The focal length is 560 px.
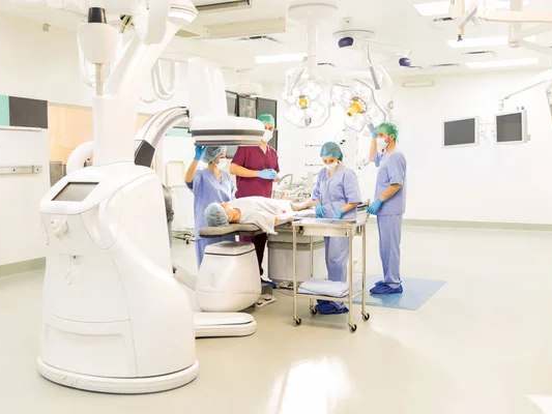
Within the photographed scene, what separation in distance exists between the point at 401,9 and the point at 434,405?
441 centimetres

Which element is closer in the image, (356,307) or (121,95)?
(121,95)

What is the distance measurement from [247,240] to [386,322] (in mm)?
1533

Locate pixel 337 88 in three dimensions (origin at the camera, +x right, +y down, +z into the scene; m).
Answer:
(0.75, -1.46, 6.87)

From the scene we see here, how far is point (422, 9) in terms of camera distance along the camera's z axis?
5954 millimetres

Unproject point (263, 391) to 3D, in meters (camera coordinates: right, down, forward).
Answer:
(-0.07, 1.00, 3.02)

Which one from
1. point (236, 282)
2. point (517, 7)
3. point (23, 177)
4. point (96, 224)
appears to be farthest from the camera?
point (23, 177)

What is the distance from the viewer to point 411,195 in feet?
35.1

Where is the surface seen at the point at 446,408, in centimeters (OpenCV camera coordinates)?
(86, 102, 282)

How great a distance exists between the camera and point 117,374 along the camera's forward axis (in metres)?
2.99

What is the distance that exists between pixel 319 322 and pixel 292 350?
0.71 metres

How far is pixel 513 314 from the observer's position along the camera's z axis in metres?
4.57

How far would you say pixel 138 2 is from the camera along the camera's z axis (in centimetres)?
284

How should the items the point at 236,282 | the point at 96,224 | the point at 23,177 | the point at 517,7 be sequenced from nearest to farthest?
the point at 96,224, the point at 517,7, the point at 236,282, the point at 23,177

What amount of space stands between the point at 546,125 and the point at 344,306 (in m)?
6.84

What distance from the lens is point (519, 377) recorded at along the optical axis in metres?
3.23

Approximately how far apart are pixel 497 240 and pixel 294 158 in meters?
4.36

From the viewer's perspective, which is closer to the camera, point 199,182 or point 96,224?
point 96,224

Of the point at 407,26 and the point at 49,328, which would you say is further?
the point at 407,26

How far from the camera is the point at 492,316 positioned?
4.52m

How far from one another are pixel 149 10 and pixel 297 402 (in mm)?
2054

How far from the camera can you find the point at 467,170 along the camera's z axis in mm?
10281

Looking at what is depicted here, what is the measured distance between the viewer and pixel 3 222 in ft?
20.2
